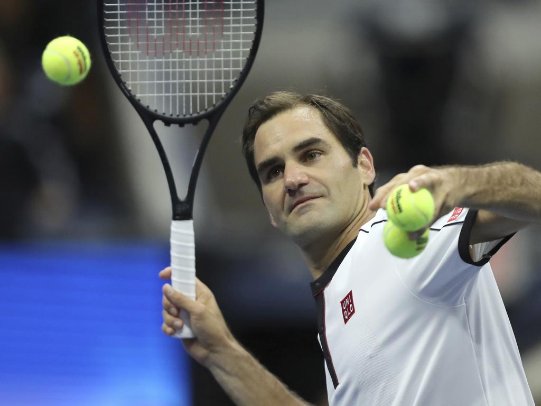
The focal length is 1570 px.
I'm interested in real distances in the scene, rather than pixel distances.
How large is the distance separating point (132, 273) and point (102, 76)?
1768mm

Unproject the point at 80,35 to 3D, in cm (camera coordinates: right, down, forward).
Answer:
(-135, -119, 1116)

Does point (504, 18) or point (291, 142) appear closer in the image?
point (291, 142)

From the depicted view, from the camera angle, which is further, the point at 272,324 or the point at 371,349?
the point at 272,324

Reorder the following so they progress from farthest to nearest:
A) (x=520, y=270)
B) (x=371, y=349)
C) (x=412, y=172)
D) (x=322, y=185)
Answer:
(x=520, y=270)
(x=322, y=185)
(x=371, y=349)
(x=412, y=172)

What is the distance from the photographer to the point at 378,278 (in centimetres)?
570

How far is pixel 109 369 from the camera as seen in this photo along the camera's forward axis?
32.0 feet

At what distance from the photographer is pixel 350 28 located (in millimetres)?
11016

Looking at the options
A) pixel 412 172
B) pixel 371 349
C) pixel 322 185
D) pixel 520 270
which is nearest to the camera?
pixel 412 172

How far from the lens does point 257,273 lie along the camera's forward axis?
1005 cm

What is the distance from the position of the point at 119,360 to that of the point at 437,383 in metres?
4.69

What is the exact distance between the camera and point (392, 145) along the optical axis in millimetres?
10711

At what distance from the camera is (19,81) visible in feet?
35.8

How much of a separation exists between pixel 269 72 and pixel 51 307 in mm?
2452

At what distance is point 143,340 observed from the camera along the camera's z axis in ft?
32.1

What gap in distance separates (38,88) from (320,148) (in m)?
4.43

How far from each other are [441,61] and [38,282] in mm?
3178

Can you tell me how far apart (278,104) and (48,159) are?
3445mm

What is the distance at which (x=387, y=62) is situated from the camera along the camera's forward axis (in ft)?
35.6

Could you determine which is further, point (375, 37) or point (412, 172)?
point (375, 37)

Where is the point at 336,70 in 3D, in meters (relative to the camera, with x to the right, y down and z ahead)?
(0.46, -0.92, 10.91)

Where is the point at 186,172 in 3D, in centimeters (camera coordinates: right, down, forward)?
(-55, -20, 1031)

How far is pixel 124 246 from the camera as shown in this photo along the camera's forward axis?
10023mm
